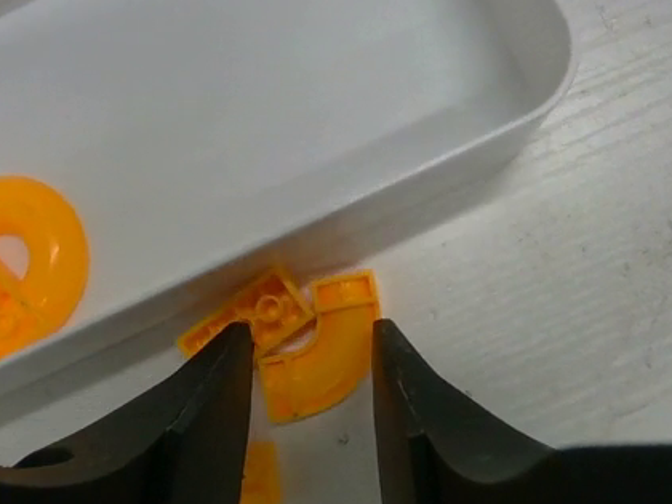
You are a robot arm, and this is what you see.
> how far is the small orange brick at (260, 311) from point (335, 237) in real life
1.0 inches
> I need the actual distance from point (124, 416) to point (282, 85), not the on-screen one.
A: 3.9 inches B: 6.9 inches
A
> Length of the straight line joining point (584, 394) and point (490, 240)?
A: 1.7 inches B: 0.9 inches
A
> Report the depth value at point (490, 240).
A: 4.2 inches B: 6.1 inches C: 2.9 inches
B
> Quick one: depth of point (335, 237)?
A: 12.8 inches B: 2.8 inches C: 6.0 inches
C
